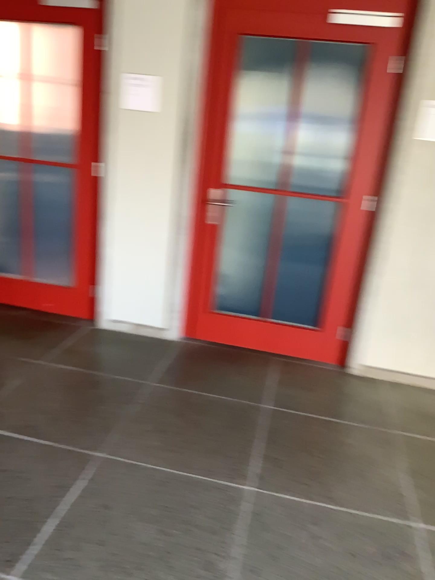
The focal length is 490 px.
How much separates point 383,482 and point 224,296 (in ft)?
7.61

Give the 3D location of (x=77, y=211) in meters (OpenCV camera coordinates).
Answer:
(-0.99, -0.54, 3.39)

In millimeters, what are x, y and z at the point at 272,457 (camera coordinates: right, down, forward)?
(251, 795, 2283)

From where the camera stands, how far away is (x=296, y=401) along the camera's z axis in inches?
110

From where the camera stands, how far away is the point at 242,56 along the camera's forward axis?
3428mm

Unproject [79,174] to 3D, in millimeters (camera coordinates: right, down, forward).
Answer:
(-950, -777, 3320)

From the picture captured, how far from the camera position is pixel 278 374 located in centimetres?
312

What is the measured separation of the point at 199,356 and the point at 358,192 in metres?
1.45

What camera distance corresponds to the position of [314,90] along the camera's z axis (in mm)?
2863

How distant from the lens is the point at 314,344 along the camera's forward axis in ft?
10.9

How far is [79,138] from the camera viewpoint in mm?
3256

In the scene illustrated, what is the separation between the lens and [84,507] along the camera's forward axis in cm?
188

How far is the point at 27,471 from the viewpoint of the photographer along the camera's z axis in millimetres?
2031

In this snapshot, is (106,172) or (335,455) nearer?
(335,455)

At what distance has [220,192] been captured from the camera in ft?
10.4

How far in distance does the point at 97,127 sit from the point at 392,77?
6.09 feet

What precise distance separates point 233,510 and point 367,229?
1.88 meters

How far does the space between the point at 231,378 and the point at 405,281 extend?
1230mm

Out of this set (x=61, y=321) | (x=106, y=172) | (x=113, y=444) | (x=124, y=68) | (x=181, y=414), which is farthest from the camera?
(x=61, y=321)

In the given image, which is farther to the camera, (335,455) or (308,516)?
(335,455)

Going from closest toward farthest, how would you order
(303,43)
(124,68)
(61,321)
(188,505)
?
(188,505) < (303,43) < (124,68) < (61,321)

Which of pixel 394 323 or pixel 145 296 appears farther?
pixel 145 296

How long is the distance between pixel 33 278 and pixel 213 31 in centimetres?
212
